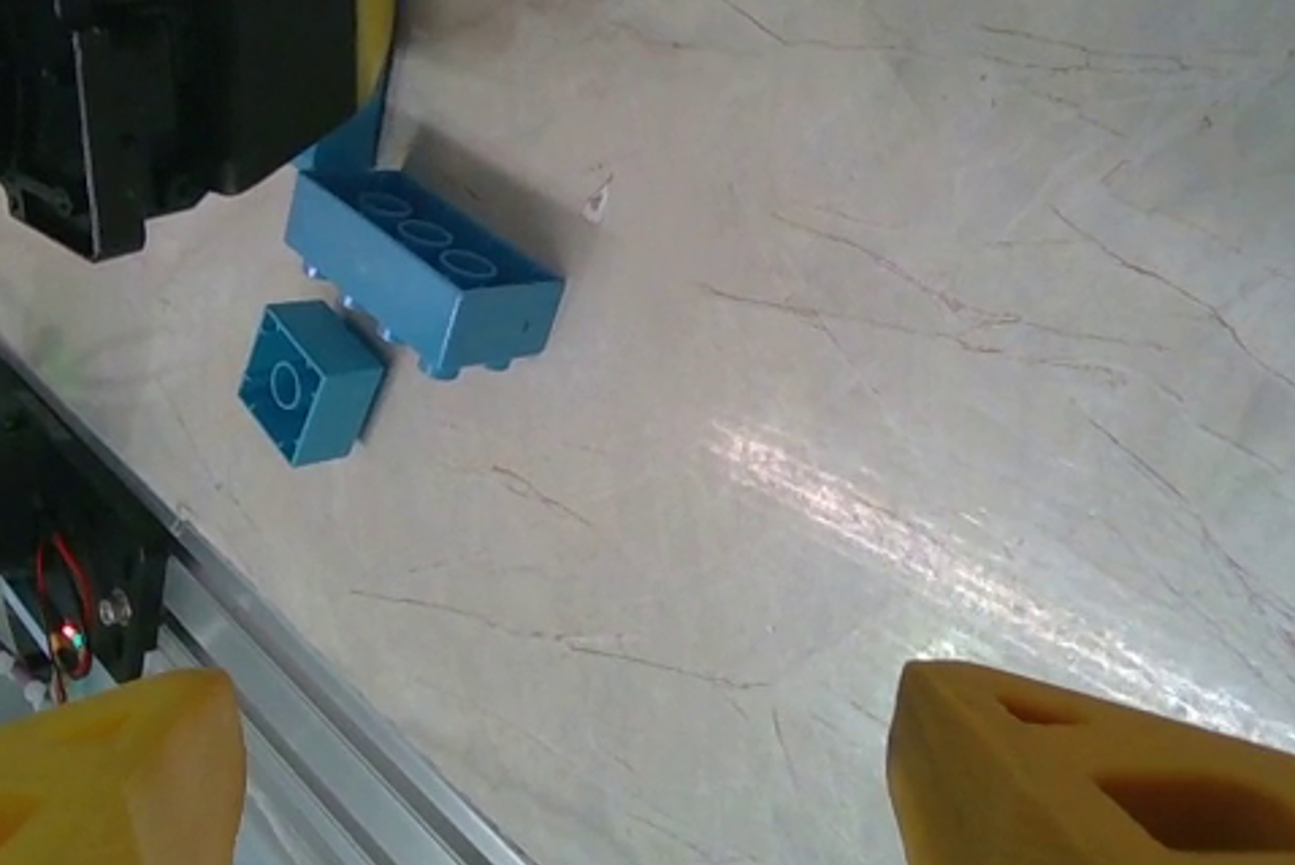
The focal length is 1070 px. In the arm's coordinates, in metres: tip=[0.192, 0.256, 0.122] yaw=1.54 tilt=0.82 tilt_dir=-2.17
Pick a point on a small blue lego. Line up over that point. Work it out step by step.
Small blue lego: at (315, 375)
Going straight down, the gripper lands at: (1015, 501)
Offset right in the picture ~ -0.173 m
Offset up in the picture ~ 0.012 m
Picture right, in the arm's axes = (cos(yaw), sin(yaw)) = (cos(1.54), sin(1.54)) = (0.031, 1.000)
Picture up, in the arm's axes = (-sin(yaw), cos(yaw)) = (-1.000, 0.031)
Move = offset right * picture right + offset up * picture up = -0.173 * (0.031, 1.000) + 0.012 * (-1.000, 0.031) = (-0.017, -0.173) m
Goal = tip + move = (0.192, 0.256) + (-0.017, -0.173) = (0.175, 0.083) m
Distance to move = sqrt((-0.017)**2 + (-0.173)**2) = 0.174 m
Lined up to begin with (within 0.02 m)? 0.174 >= 0.02, so no
